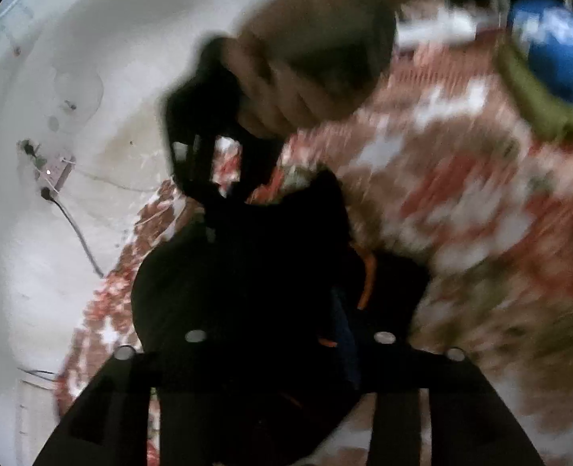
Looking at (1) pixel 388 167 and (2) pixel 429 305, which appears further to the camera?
(1) pixel 388 167

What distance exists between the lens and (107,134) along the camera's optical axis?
618 mm

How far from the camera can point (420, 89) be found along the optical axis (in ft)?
1.432

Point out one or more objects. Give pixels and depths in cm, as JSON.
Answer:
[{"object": "floral bedspread", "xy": [464, 191], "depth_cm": 24.4}]

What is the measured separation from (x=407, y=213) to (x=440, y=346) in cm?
16.8

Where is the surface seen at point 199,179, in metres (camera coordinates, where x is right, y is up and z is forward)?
(-0.072, 0.044, 0.192)

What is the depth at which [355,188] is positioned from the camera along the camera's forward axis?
1.190ft

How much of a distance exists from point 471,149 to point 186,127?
0.362 meters

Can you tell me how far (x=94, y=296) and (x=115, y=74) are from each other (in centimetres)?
80.8

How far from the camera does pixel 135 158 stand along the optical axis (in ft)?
2.316

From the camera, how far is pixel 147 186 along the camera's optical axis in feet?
2.492

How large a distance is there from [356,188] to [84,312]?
1.041m

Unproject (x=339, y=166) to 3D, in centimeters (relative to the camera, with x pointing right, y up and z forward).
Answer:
(9.6, 11.9, 42.6)

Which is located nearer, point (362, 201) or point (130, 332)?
point (362, 201)

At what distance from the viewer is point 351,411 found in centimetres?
17.5

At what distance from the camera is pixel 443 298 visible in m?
0.198

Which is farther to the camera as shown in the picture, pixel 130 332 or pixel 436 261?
pixel 130 332

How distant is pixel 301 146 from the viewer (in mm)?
549
